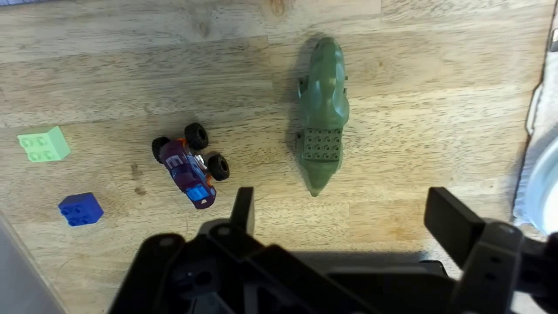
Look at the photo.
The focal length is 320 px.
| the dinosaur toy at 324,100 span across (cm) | 4.0 |
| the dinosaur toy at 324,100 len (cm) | 14.2 |
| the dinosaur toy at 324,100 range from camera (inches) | 10.0 |
